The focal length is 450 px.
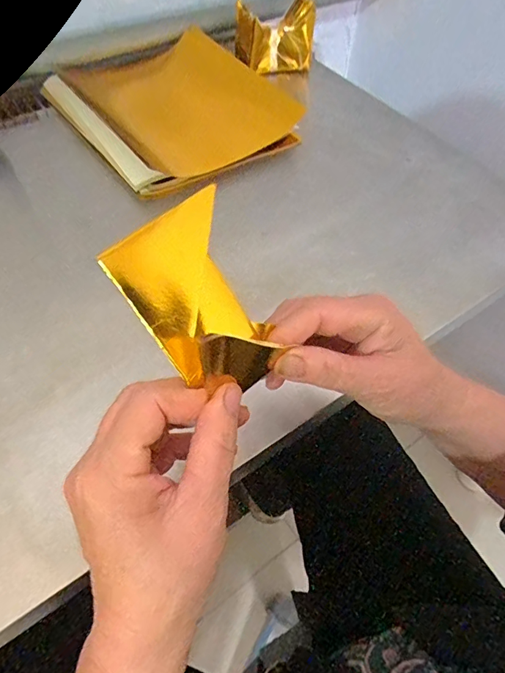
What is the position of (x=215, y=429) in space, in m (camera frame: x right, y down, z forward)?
(-0.017, 0.044, 0.212)

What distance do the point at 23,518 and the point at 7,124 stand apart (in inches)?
19.46

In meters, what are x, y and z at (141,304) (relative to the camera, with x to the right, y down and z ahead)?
(-0.056, -0.016, 0.225)

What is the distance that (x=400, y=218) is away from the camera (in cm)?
47.3

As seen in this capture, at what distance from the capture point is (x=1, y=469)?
1.013 feet

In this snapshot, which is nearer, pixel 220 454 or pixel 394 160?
pixel 220 454

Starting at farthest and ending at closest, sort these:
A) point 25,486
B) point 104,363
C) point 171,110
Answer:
point 171,110 → point 104,363 → point 25,486

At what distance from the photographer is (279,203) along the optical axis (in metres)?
0.474

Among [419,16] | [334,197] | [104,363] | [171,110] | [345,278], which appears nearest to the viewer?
[104,363]

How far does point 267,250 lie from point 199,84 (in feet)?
0.888

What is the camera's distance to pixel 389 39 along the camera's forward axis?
0.836 metres

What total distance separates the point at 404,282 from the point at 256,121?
10.58 inches

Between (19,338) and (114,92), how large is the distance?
0.364 meters

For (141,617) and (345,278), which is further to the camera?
(345,278)

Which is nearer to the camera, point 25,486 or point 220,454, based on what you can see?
point 220,454

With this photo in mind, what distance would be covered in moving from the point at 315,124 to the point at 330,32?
49.6 cm

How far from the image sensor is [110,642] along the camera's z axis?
0.637 ft

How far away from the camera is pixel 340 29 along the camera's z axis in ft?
2.898

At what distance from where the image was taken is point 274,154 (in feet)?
1.709

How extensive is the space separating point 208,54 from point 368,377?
0.517 metres

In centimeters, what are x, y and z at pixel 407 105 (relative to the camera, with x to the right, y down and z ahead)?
(31.7, -47.3, 91.6)

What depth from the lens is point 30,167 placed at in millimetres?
515

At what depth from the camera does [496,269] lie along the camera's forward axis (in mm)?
445
